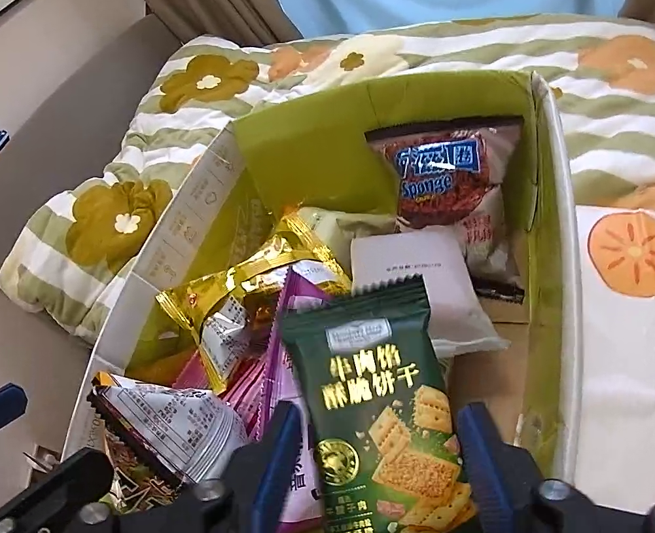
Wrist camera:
Query: Find which of pixel 123,278 and the point at 161,429 lies farther from the camera.
Result: pixel 123,278
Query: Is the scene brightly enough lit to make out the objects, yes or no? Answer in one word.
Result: Yes
Query: Not the pixel distance, the real one: how far is pixel 123,278 from pixel 334,27?
Result: approx. 1187 mm
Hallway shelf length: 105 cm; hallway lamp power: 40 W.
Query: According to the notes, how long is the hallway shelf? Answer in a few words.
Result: 105 cm
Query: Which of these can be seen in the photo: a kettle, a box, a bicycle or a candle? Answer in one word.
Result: Box
Query: What's the straight distance from the point at 161,429 over to the dark green cracker packet at 384,435?
Result: approx. 91 mm
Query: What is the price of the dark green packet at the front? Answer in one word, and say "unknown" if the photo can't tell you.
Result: Unknown
Query: Estimate the distance that separates pixel 589,378 and pixel 175,27.
Result: approx. 1646 mm
